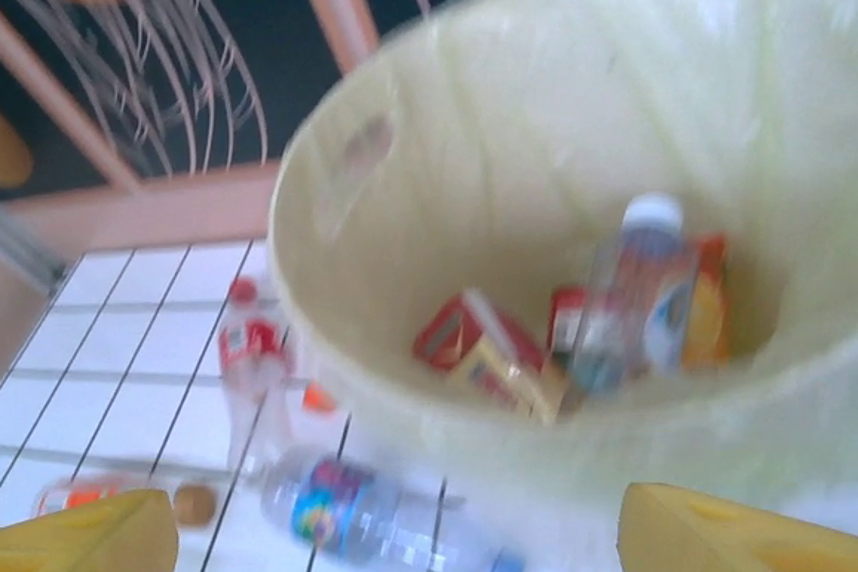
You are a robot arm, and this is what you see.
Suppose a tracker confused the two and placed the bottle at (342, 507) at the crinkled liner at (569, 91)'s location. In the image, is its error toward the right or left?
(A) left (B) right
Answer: (B)
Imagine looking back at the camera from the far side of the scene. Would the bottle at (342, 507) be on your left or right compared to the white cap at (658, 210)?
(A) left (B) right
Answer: (B)
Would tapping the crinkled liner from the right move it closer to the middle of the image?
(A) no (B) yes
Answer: (B)
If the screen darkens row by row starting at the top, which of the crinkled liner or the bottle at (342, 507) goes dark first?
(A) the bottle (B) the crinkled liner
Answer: (B)
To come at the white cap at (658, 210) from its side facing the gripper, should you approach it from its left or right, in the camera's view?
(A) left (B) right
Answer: (A)
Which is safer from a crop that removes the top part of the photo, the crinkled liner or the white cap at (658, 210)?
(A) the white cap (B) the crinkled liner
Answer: (A)
